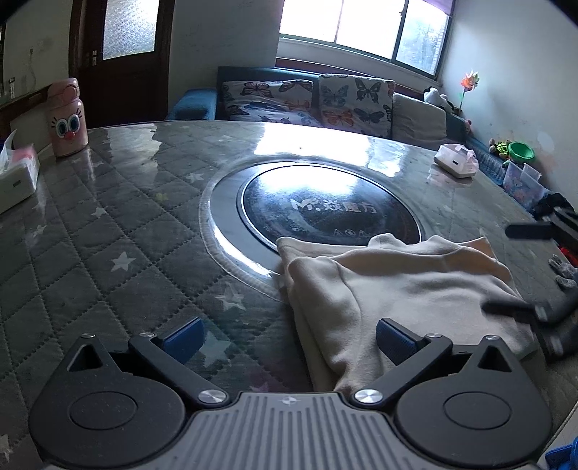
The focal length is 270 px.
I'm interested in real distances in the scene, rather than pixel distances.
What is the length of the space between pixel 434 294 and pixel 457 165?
480 millimetres

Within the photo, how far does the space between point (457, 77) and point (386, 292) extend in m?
3.318

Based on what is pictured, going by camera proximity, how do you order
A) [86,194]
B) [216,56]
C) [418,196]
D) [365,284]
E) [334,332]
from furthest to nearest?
1. [216,56]
2. [418,196]
3. [86,194]
4. [365,284]
5. [334,332]

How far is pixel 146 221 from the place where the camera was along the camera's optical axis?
0.251 m

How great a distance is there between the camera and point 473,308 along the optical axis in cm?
19.7

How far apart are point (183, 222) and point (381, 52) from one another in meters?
3.122

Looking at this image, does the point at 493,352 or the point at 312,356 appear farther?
the point at 312,356

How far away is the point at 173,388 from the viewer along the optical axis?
0.218 feet

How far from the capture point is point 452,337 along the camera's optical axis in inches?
6.54

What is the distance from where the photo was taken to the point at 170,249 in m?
0.228

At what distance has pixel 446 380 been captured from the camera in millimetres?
62

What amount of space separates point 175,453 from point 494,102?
3.061 metres

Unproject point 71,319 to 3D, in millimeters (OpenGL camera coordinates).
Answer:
(-172, -51, -154)

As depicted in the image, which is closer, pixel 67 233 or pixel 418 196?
pixel 67 233

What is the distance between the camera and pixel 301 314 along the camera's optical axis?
18.5 centimetres

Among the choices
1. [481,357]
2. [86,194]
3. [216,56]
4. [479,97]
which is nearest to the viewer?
[481,357]

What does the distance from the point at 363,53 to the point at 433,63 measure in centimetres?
100.4

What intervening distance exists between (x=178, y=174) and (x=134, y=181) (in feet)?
0.208

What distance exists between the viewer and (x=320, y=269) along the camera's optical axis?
0.653ft

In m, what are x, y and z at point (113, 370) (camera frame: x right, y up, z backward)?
(-0.055, -0.036, -0.064)

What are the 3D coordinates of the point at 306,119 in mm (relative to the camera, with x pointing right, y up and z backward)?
(100, 860, -1557)

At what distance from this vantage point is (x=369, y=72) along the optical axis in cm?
223.1

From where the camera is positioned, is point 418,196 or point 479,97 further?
point 479,97
